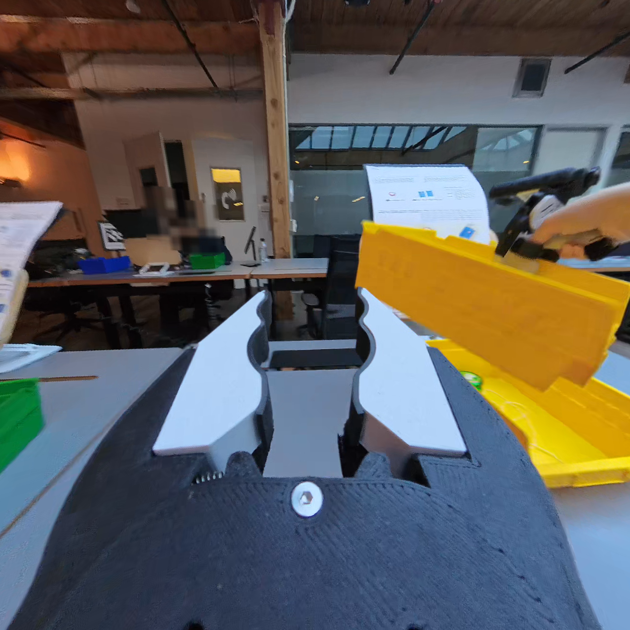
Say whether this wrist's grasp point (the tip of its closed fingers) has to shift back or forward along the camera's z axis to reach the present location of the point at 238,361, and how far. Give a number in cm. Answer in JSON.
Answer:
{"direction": "back", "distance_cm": 6.6}

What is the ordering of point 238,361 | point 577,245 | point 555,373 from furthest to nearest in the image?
1. point 577,245
2. point 555,373
3. point 238,361

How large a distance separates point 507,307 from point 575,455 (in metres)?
0.344

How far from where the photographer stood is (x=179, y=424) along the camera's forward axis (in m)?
0.068

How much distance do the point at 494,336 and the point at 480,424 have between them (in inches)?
10.92

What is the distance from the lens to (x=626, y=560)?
289 mm

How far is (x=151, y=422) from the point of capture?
0.225 feet

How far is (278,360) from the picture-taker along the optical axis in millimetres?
721

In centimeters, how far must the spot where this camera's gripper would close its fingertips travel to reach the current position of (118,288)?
229.4

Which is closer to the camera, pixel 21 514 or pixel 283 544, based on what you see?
pixel 283 544

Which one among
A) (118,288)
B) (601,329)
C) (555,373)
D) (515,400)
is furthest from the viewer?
(118,288)

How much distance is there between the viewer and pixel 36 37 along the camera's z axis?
3176 millimetres

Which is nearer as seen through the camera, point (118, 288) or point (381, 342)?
point (381, 342)

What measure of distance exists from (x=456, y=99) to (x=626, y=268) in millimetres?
3159

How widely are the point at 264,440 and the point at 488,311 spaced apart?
0.977 ft

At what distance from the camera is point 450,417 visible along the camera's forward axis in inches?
2.71

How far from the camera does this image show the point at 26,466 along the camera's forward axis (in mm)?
427

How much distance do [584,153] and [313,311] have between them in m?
5.288

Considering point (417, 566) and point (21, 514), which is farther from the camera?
point (21, 514)

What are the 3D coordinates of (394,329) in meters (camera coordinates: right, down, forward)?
(0.030, 0.006, 0.102)

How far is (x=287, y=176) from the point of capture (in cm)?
266.4

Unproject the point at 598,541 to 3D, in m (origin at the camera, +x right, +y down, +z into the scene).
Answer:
(0.329, 0.263, 0.307)

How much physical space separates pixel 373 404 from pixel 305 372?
60.5 cm

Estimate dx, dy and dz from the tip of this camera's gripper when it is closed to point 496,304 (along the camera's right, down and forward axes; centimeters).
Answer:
(19.4, 0.3, 12.9)

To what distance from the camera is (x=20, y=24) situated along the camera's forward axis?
3.092 meters

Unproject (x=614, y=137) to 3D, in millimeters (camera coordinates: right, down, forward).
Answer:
(4419, -2619, 3897)

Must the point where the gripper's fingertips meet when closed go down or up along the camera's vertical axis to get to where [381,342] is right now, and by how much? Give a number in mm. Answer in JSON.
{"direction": "down", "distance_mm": 24}
